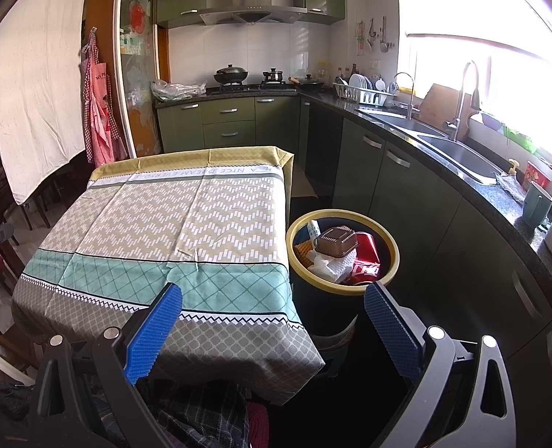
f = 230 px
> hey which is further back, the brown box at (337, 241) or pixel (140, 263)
the brown box at (337, 241)
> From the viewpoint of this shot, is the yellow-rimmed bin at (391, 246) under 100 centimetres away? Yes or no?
yes
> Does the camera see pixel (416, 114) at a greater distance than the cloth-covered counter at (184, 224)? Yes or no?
yes
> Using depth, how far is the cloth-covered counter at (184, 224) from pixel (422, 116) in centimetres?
129.9 centimetres
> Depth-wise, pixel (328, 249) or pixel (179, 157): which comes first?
pixel (328, 249)
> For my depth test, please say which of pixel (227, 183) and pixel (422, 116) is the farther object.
pixel (422, 116)
